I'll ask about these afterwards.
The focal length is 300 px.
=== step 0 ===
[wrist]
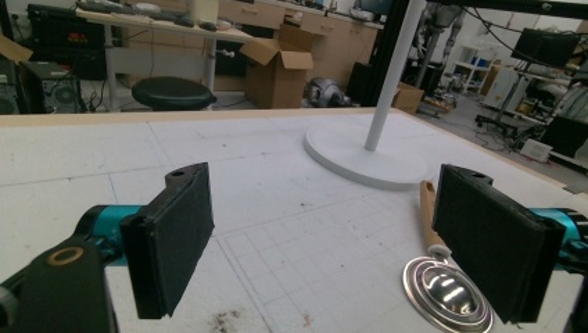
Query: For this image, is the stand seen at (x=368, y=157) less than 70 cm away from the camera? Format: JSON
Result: {"value": true}
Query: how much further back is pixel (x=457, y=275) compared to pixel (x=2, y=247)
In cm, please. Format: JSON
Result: {"value_cm": 5}
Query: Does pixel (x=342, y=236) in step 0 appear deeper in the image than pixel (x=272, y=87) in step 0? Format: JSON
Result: {"value": false}
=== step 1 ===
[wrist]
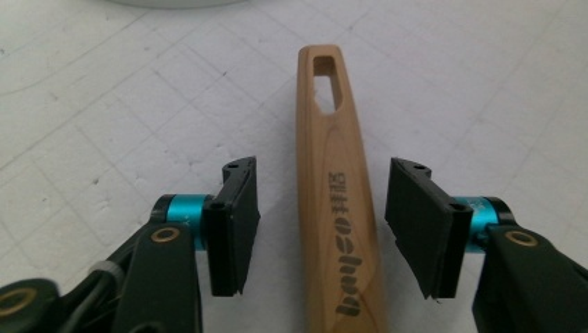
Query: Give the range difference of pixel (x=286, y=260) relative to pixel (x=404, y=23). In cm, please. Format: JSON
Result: {"value_cm": -4}
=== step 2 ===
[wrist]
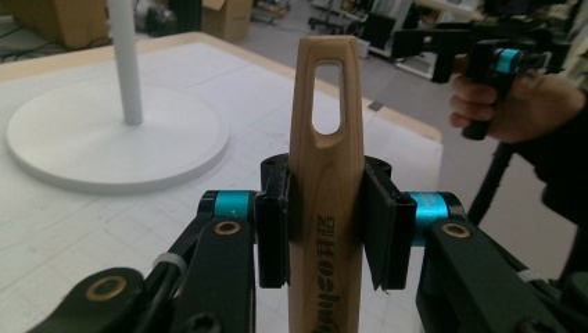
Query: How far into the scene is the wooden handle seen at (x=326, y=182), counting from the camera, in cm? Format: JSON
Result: {"value_cm": 8}
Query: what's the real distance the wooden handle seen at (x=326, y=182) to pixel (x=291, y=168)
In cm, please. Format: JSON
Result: {"value_cm": 1}
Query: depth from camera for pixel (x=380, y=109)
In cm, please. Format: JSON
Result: {"value_cm": 57}
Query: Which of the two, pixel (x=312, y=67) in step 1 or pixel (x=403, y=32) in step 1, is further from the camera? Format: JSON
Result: {"value": "pixel (x=403, y=32) in step 1"}
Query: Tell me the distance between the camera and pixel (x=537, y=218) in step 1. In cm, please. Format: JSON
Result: {"value_cm": 11}
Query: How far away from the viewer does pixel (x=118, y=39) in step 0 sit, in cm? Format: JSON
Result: {"value_cm": 197}
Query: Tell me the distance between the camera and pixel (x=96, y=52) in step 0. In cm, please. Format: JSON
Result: {"value_cm": 228}
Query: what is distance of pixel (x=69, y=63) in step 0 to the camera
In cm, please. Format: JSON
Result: {"value_cm": 228}
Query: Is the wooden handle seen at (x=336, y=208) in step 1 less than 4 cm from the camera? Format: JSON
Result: {"value": false}
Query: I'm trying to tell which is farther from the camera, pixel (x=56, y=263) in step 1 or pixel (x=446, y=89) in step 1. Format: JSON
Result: {"value": "pixel (x=446, y=89) in step 1"}
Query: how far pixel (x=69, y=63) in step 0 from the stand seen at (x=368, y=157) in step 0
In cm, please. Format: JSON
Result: {"value_cm": 269}
